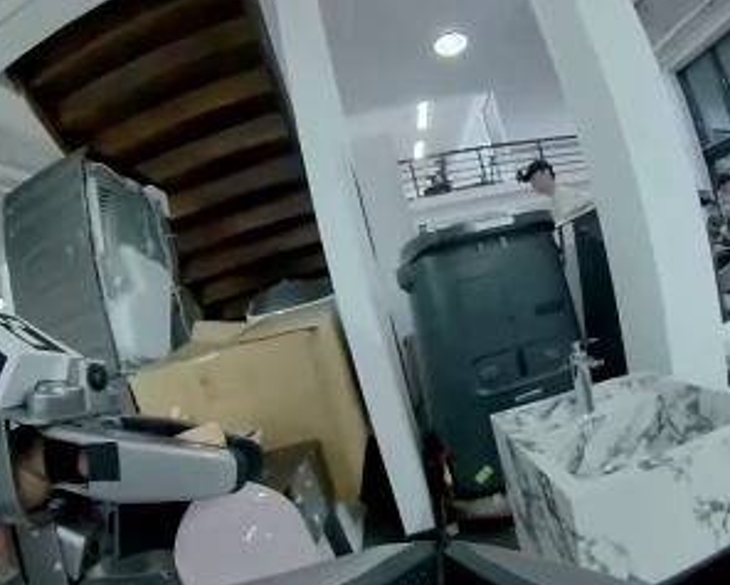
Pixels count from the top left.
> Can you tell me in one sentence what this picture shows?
A tilted indoor view shows a cluttered area under a wooden staircase, with a cardboard box, a large dark bin, a marble-patterned basin and a person in a dark cap in the background.
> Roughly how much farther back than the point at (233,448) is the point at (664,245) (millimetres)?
609
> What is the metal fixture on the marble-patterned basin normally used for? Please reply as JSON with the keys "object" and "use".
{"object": "faucet", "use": "turning the flow of water on and off"}
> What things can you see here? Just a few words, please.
Stairs, cardboard box, dark bin, basin, faucet, pillars, person, railing, ceiling lights
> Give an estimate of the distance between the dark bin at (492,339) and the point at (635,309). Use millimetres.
466
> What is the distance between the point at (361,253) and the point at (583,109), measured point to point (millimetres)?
834
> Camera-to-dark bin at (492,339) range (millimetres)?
1144
